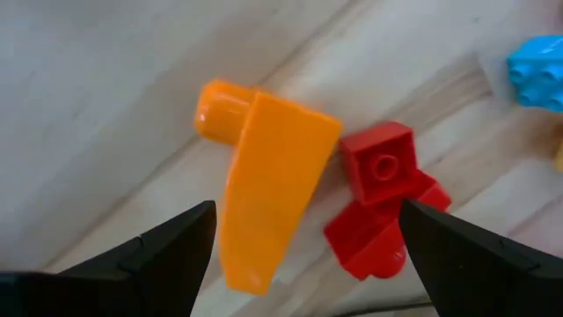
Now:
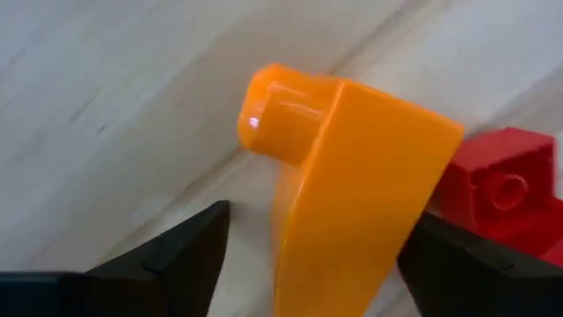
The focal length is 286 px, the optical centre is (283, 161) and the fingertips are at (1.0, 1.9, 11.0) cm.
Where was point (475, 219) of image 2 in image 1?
[362, 187]
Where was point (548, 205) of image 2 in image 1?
[414, 176]
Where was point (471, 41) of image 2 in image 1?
[367, 57]
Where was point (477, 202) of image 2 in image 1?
[361, 174]
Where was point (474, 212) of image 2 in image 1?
[361, 182]
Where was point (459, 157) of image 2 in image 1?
[352, 142]
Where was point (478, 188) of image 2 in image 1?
[362, 165]
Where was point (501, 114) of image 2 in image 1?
[394, 110]
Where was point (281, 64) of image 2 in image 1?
[222, 79]
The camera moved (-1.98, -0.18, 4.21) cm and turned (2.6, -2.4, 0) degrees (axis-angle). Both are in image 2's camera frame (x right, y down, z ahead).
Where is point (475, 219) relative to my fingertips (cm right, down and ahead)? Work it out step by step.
Same point in image 1: (362, 187)
Lens distortion: small
With the camera's turn undone = (362, 187) rotated by (-2.6, 2.4, 0) degrees = (376, 201)
Parallax in x = 376 - 475 = -99 px
Pixels from centre = 376 - 283 = 93 px
Depth = (focal length * move right - pixels from centre * move ahead) / parallax = (286 * (-1.98) - 93 * 4.21) / (-99) = (-566.28 - 391.53) / (-99) = -957.81 / (-99) = 9.7 cm
Right of the camera = (x - centre x) * depth / focal length = (475 - 283) * 9.7 / 286 = 6.5 cm
Down from the camera = (y - centre y) * depth / focal length = (219 - 161) * 9.7 / 286 = 2.0 cm
From the fingertips = (right, down, depth) - fingertips = (6.5, 2.0, 9.7) - (1.0, 1.9, 11.0) = (5.5, 0.1, -1.3) cm
Between the fingers? no
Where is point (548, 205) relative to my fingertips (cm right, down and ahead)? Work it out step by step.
Same point in image 1: (414, 176)
Lens distortion: small
With the camera's turn undone = (414, 176) rotated by (-2.6, 2.4, 0) degrees = (429, 189)
Parallax in x = 429 - 548 = -119 px
Pixels from centre = 429 - 283 = 146 px
Depth = (focal length * move right - pixels from centre * move ahead) / parallax = (286 * (-1.98) - 146 * 4.21) / (-119) = (-566.28 - 614.66) / (-119) = -1180.94 / (-119) = 9.9 cm
Right of the camera = (x - centre x) * depth / focal length = (548 - 283) * 9.9 / 286 = 9.2 cm
Down from the camera = (y - centre y) * depth / focal length = (205 - 161) * 9.9 / 286 = 1.5 cm
From the fingertips = (right, down, depth) - fingertips = (9.2, 1.5, 9.9) - (1.0, 1.9, 11.0) = (8.2, -0.4, -1.1) cm
Between the fingers? no
